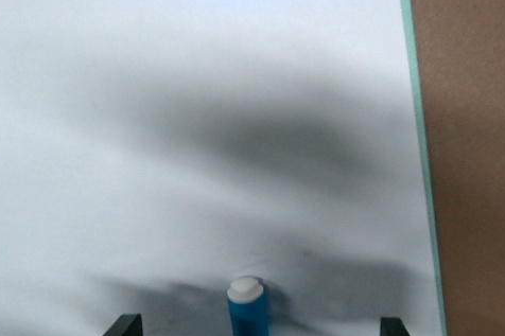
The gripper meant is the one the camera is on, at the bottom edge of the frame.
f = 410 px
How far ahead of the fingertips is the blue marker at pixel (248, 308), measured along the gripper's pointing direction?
0.007 m.
